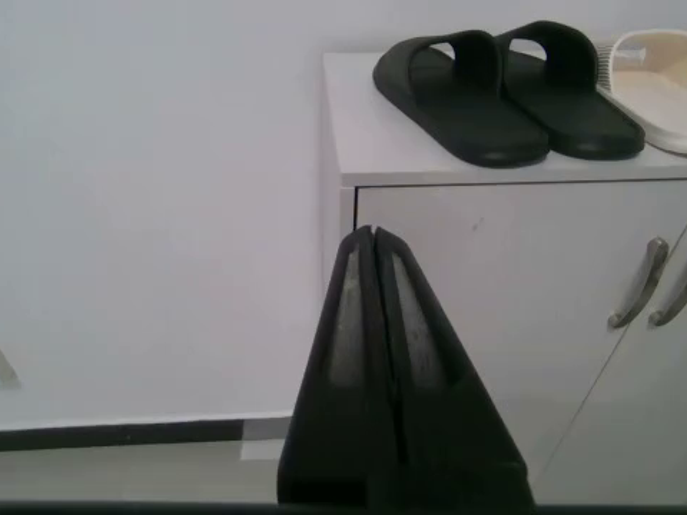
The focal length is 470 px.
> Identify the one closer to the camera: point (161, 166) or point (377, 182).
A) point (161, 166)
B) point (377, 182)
B)
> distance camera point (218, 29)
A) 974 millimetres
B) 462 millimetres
B)
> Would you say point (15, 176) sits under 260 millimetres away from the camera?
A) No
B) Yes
A)
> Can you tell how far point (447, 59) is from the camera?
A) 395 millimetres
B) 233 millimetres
A)
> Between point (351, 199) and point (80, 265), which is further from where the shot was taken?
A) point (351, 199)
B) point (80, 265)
B)
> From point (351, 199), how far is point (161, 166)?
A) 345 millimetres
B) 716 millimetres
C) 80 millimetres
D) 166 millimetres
A)
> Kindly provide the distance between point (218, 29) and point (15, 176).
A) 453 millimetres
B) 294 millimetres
B)
